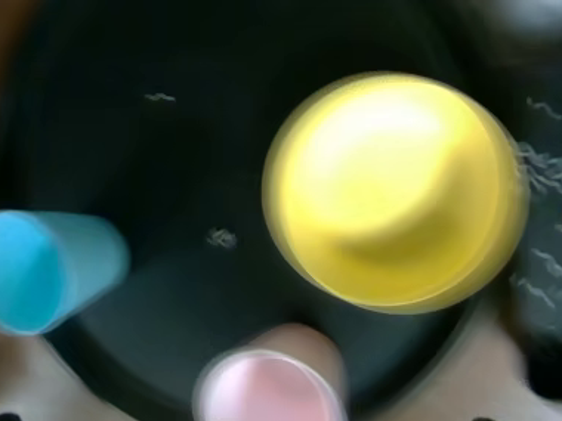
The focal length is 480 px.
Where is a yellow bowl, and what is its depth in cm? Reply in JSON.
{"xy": [397, 191], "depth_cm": 29.0}
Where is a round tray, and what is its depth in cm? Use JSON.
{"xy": [156, 87], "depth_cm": 33.0}
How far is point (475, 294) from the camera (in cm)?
28.5
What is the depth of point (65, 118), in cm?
35.7
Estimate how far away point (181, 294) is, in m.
0.356
